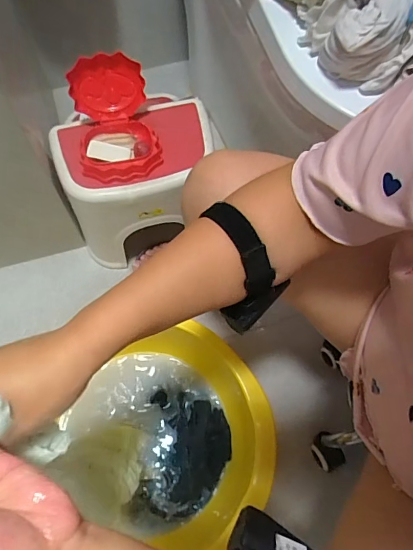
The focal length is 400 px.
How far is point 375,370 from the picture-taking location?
40.8cm

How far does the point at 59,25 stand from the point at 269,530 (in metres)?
1.001

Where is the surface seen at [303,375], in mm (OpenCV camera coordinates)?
(188, 196, 778)

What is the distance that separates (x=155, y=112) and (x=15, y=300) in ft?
1.512

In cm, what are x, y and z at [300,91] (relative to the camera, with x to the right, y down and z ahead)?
(11.2, -21.9, 48.6)

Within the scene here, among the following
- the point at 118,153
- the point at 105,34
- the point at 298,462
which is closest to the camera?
the point at 118,153

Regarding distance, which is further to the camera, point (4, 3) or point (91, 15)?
point (91, 15)

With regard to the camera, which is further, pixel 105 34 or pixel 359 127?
pixel 105 34

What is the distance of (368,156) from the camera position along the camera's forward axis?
268mm

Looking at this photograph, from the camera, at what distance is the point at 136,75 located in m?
0.662

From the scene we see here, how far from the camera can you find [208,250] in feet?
1.031

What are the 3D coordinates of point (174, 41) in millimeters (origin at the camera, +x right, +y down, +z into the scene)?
(-83, -598, 1041)

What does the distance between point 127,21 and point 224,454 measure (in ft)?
3.103

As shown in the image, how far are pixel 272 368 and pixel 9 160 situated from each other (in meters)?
0.576

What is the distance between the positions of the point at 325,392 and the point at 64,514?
25.05 inches

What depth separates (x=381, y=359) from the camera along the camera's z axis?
0.397 meters

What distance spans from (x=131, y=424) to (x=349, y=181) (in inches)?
22.79

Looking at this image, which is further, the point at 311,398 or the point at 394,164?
the point at 311,398

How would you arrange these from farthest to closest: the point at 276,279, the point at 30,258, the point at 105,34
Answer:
the point at 105,34 > the point at 30,258 > the point at 276,279

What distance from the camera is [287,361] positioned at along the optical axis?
0.781m

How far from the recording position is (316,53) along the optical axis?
0.477m

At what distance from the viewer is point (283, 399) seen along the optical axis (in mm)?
758

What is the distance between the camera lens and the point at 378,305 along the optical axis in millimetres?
398
